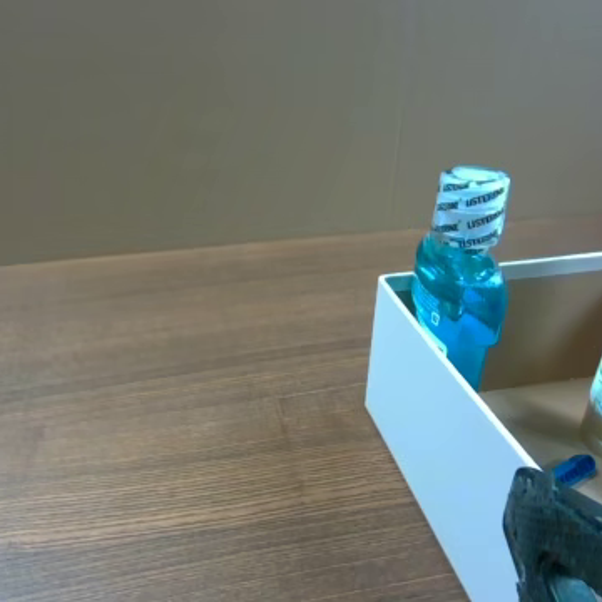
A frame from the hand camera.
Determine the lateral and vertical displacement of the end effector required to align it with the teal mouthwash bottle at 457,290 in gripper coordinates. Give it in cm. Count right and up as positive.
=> (9.9, -3.5)
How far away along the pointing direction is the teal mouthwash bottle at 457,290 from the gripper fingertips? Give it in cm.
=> 16.2
